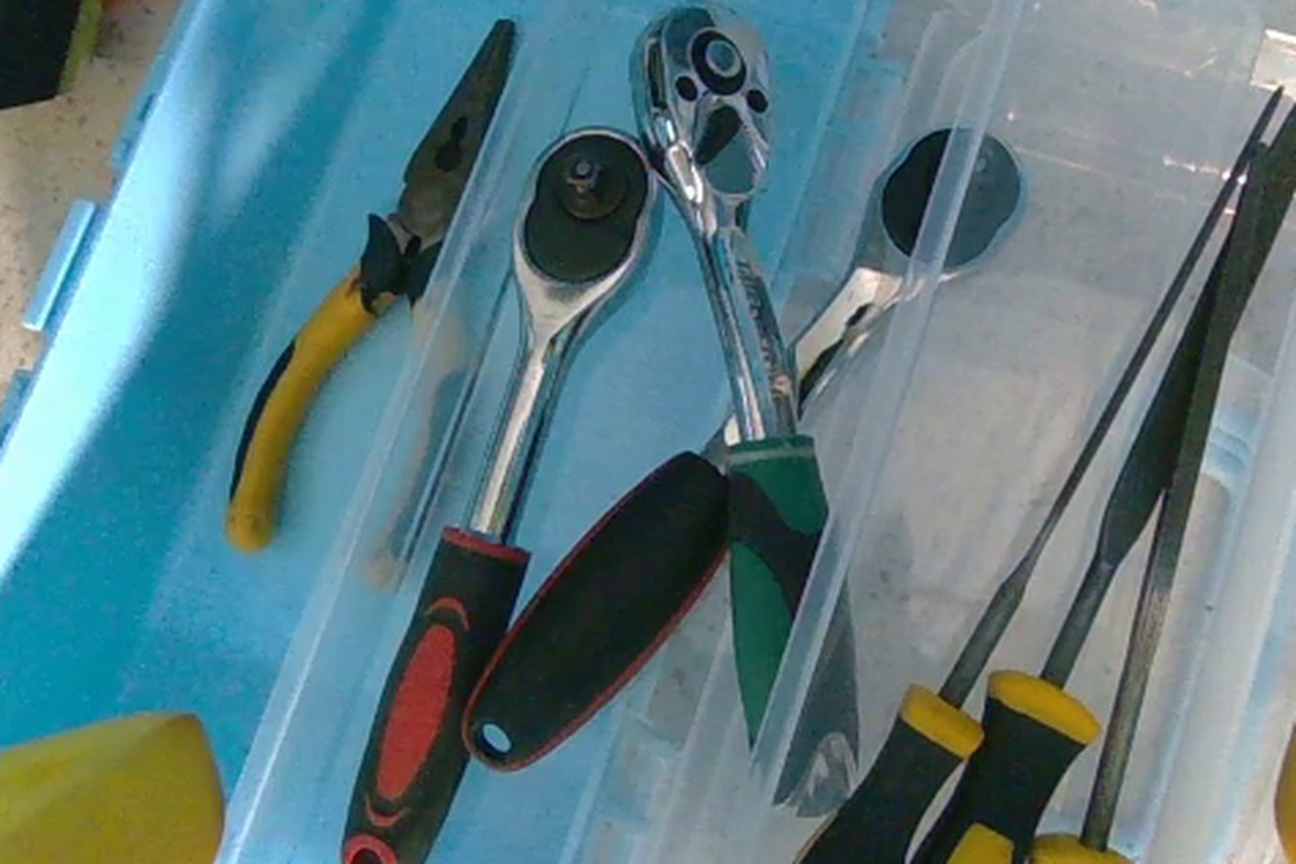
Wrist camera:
The direct distance between the red-and-black handle seen at (411, 714) and the green handle seen at (764, 553) works out to 7 cm.
From one end to the other, the black handle seen at (602, 605) is roughly 7 cm.
